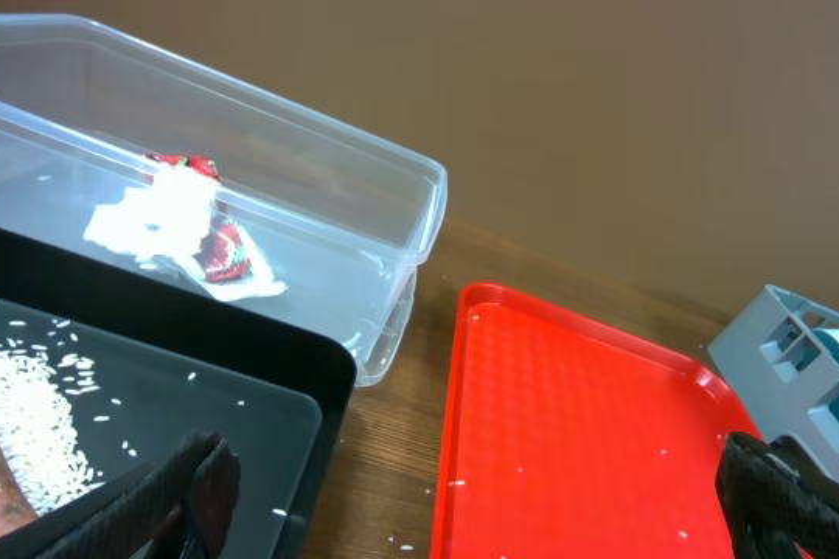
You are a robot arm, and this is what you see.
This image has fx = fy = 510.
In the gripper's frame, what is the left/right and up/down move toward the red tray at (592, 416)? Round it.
9 cm to the right and 20 cm down.
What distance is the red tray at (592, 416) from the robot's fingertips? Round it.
33 cm.
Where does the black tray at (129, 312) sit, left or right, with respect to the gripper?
Left.
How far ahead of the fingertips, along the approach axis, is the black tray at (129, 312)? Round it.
17 cm.
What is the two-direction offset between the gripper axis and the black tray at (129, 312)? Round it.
20 cm to the left and 7 cm down.
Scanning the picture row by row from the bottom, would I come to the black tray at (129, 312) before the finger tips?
No.
